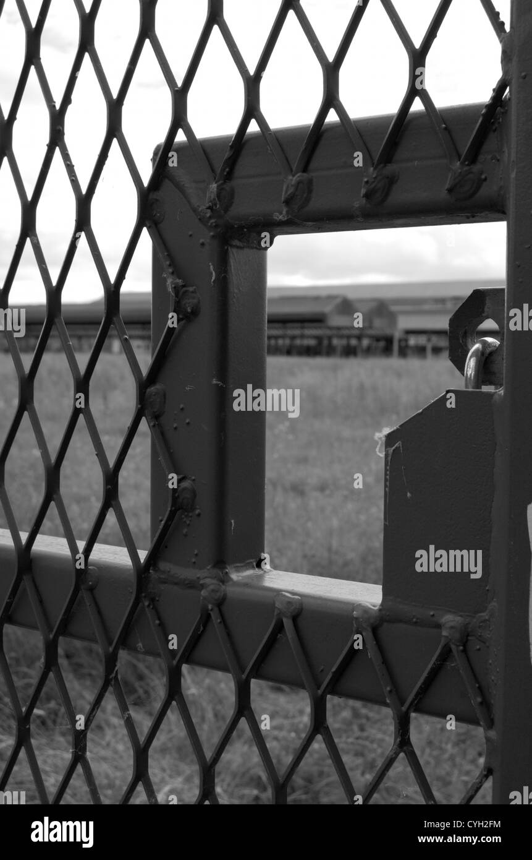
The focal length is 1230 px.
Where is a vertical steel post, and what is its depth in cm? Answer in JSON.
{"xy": [210, 393], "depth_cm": 59.3}
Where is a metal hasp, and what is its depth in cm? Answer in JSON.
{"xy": [468, 330], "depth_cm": 55.0}
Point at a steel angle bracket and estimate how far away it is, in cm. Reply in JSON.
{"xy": [441, 505], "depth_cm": 53.6}
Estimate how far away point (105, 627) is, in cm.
63.2
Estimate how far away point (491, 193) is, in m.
0.52
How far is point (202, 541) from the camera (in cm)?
59.9
